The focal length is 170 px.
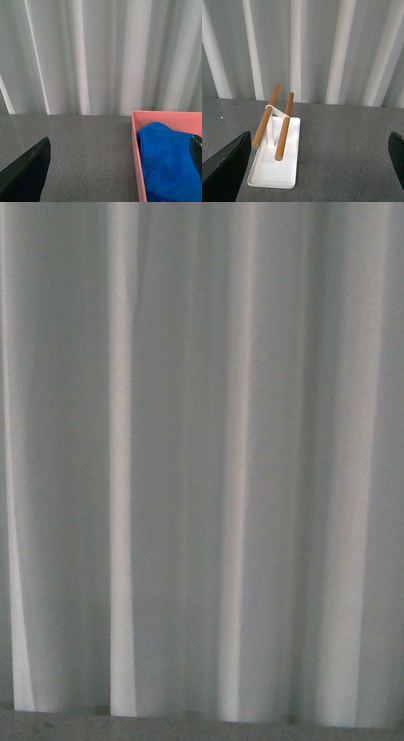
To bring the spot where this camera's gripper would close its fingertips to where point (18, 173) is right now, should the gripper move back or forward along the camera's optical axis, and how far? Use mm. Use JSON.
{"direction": "back", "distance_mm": 30}

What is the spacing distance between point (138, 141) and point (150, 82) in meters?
0.30

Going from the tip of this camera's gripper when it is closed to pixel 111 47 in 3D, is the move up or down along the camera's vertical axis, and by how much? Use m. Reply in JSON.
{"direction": "up", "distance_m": 0.204}

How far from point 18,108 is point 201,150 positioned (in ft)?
2.34

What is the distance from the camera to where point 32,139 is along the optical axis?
1.807 feet

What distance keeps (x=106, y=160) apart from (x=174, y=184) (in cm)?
18.2

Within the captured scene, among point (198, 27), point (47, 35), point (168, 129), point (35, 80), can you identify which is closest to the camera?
point (168, 129)

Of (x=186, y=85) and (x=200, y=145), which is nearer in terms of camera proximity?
(x=200, y=145)

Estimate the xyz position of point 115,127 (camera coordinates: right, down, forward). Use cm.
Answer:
(5.1, 9.4, 59.9)

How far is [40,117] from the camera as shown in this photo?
0.67 metres

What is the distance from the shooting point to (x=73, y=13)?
0.51m

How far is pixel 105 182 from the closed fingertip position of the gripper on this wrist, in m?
0.35

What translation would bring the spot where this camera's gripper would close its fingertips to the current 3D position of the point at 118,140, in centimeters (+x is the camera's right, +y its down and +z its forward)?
(4.7, 10.2, 43.4)

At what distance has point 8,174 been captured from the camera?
69 millimetres

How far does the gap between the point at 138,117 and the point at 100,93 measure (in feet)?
0.62

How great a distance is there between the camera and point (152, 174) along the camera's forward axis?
0.36 metres

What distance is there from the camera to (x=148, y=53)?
547 mm

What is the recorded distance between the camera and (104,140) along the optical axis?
53.4 cm

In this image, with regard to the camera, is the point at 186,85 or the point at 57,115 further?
the point at 57,115

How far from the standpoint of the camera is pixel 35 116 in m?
0.68

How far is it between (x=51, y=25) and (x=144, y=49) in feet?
1.01

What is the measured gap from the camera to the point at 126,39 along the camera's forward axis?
531 mm

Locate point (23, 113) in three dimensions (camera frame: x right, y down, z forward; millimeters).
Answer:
(-323, 54, 697)

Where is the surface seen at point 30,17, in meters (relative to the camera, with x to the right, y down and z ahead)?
(-0.210, -0.251, 0.504)

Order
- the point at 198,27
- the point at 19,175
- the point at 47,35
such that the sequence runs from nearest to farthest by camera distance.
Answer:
the point at 19,175
the point at 198,27
the point at 47,35

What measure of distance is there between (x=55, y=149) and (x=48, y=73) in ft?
0.87
